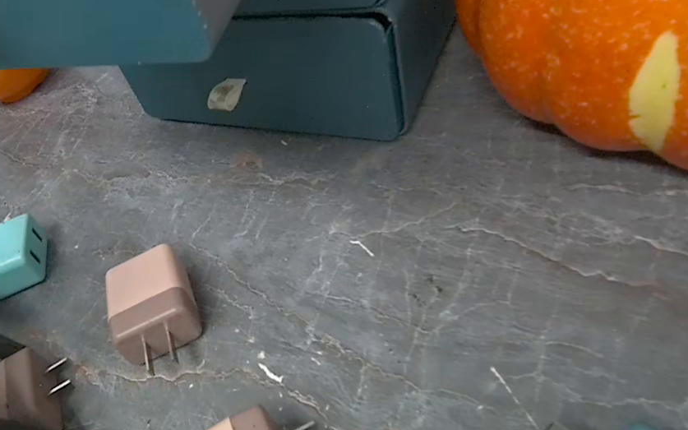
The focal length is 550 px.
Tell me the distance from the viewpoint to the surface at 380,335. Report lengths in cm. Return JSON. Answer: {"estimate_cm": 25.1}
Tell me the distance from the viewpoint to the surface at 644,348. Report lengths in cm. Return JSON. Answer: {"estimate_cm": 23.3}
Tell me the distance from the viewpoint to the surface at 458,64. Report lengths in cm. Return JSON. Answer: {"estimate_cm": 34.7}
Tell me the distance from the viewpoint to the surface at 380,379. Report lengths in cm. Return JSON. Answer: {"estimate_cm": 23.9}
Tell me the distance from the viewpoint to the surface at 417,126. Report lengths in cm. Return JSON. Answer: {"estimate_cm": 32.4}
